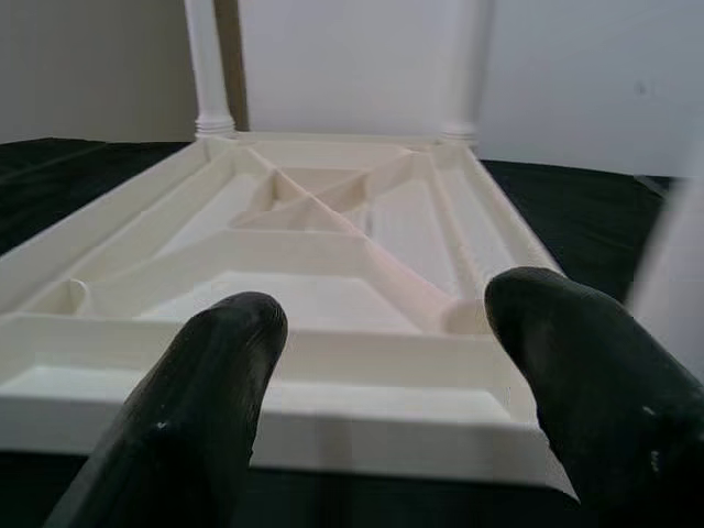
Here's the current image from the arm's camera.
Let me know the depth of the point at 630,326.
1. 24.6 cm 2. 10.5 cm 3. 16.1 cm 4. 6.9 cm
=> 4
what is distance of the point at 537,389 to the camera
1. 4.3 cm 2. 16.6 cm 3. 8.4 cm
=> 3
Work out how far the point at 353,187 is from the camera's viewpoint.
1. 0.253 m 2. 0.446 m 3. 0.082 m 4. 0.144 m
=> 2
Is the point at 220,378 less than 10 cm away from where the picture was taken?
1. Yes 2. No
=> 1
